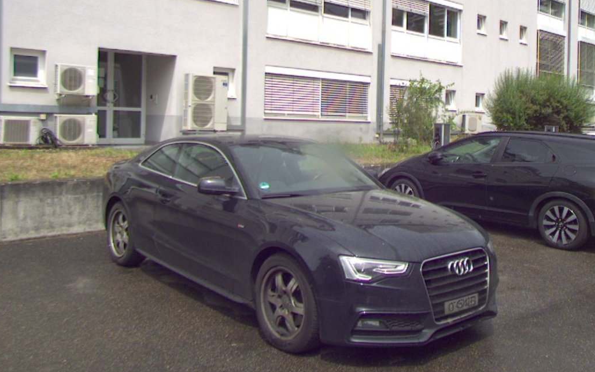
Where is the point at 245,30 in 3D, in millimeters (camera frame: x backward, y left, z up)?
(-15105, 1373, 3994)

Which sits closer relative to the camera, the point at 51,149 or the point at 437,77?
the point at 51,149

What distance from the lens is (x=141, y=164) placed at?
5.90 m

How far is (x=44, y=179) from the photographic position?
283 inches

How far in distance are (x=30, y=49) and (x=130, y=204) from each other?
26.1ft

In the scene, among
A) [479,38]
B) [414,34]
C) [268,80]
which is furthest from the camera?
[479,38]

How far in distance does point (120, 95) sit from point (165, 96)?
292 cm

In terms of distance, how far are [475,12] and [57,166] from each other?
18097 mm

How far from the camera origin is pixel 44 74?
12.2 m

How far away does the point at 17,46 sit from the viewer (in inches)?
466

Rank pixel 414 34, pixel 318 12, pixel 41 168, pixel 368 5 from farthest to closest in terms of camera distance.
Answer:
1. pixel 414 34
2. pixel 368 5
3. pixel 318 12
4. pixel 41 168

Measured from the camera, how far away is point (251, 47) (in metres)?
15.3

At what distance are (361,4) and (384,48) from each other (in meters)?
1.58

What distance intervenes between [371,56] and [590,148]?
11.9 metres

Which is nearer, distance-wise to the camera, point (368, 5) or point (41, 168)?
point (41, 168)

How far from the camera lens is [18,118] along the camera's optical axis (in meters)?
11.6

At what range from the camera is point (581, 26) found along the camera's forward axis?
1106 inches

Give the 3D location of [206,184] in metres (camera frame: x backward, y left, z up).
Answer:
(-4.54, 0.70, 0.02)

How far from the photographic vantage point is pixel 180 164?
216 inches

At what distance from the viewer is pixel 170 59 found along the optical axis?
14.2 m

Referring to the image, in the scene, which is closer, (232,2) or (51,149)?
(51,149)

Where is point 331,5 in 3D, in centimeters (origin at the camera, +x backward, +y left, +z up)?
(-2010, -125, 624)

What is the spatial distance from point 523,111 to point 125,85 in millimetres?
11826
